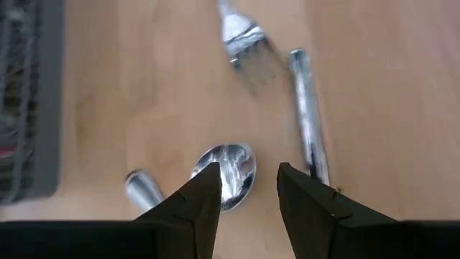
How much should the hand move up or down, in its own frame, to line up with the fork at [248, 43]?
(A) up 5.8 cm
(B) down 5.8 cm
A
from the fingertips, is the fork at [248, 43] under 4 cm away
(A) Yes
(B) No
B
